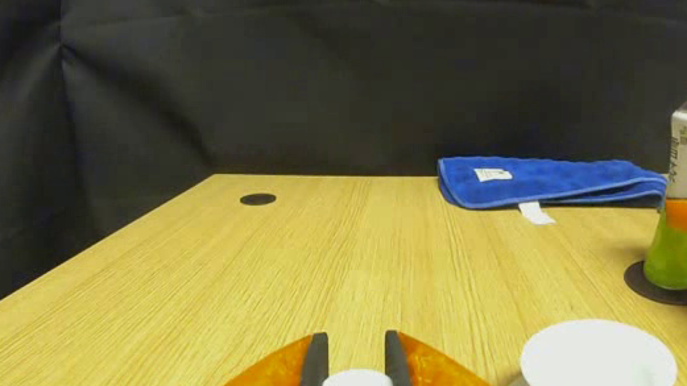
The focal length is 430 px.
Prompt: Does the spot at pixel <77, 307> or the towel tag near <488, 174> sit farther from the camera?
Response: The more distant is the towel tag near <488, 174>.

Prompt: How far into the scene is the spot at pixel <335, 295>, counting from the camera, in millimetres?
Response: The spot at pixel <335, 295> sits about 376 millimetres away.

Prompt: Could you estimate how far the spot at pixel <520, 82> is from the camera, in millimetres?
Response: Its depth is about 608 millimetres.

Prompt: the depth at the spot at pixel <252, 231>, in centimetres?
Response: 53 centimetres, roughly.

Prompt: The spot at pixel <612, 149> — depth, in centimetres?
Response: Roughly 63 centimetres from the viewpoint.

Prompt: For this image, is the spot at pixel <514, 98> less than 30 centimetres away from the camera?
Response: no

